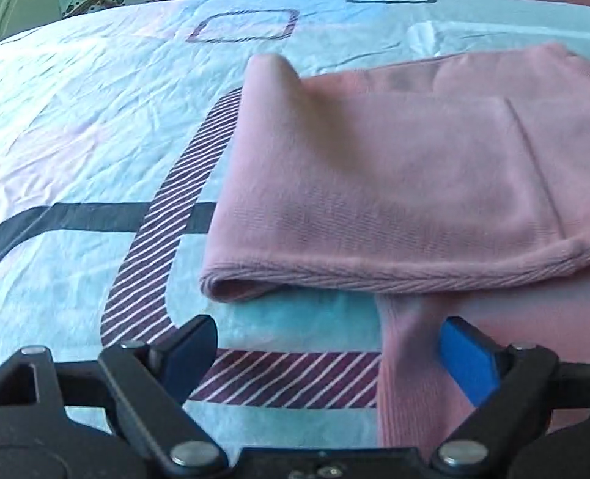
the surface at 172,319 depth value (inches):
7
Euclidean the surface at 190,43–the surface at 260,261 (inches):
13
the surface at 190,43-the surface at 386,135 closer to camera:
surface at 386,135
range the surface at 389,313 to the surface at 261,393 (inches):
2
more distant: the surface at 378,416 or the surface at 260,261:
surface at 260,261
